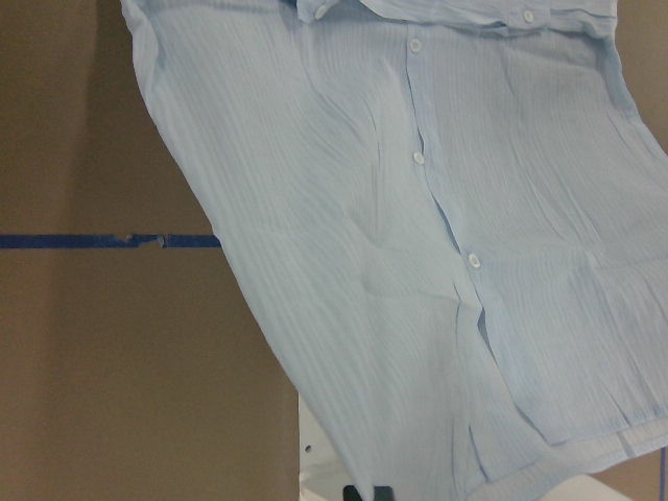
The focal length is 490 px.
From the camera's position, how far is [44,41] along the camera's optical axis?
337 mm

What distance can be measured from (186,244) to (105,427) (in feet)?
0.492

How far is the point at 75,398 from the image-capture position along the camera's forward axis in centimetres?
35.7

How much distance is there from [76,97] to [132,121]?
39 mm

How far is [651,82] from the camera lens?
55.4 centimetres

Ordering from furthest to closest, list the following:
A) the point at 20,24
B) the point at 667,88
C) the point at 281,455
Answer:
1. the point at 667,88
2. the point at 281,455
3. the point at 20,24

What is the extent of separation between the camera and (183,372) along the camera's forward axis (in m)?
0.383

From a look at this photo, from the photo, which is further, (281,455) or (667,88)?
(667,88)

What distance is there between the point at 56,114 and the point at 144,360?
19.0cm

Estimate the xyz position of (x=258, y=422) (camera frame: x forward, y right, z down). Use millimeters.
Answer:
(404, -63, 141)

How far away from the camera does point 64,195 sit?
0.348 m

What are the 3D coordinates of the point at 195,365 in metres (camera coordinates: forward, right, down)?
(0.386, -0.110, 0.089)

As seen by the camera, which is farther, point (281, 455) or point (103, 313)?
point (281, 455)

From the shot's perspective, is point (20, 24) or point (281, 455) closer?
point (20, 24)

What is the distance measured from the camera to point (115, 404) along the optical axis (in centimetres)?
36.7

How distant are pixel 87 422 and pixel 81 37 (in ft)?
0.921

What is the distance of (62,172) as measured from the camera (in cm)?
34.7

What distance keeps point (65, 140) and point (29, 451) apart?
225 millimetres

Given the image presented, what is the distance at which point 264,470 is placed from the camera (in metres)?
0.408

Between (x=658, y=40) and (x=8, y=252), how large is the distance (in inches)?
27.43

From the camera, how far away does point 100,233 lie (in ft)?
1.172

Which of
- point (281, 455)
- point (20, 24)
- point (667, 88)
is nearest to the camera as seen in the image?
point (20, 24)

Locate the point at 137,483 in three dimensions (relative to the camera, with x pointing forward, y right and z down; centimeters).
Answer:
(37.4, -15.2, 17.8)
